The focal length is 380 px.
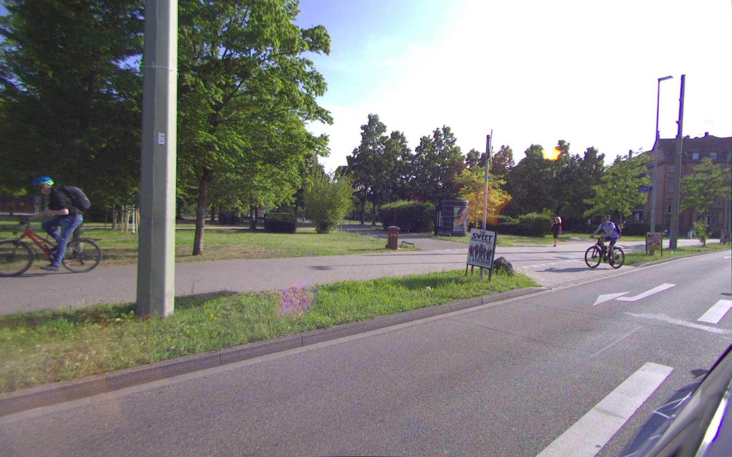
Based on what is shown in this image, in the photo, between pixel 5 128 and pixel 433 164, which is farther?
pixel 433 164

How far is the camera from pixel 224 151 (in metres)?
11.8

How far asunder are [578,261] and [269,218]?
64.6 ft

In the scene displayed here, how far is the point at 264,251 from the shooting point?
507 inches

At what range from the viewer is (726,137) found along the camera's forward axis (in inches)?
2657

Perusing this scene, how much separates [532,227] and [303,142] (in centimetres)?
3086

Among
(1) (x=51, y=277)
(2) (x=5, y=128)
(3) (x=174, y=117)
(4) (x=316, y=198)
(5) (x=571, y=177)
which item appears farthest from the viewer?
(5) (x=571, y=177)

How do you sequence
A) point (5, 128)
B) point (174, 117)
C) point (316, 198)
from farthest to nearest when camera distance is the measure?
point (316, 198), point (5, 128), point (174, 117)

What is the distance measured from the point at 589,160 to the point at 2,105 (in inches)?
2516

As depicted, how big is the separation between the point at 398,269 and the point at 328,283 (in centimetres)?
306

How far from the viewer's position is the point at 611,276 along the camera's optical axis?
11.2m

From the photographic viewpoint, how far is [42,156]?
8945mm

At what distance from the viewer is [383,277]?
8.02m

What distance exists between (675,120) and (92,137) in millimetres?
31812

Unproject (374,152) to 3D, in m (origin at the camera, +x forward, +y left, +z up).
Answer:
(51.34, -1.86, 9.31)

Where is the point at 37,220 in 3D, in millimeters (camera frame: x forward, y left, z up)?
(7023, 6010, 65)

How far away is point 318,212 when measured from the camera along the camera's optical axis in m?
27.9

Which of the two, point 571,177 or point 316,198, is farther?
point 571,177

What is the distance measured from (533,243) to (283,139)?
16743 mm

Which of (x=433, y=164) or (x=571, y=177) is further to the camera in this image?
(x=571, y=177)

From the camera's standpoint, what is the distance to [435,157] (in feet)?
164

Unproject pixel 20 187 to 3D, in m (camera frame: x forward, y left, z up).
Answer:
(8.91, 8.03, 0.83)

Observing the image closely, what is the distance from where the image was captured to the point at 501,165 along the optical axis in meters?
53.5
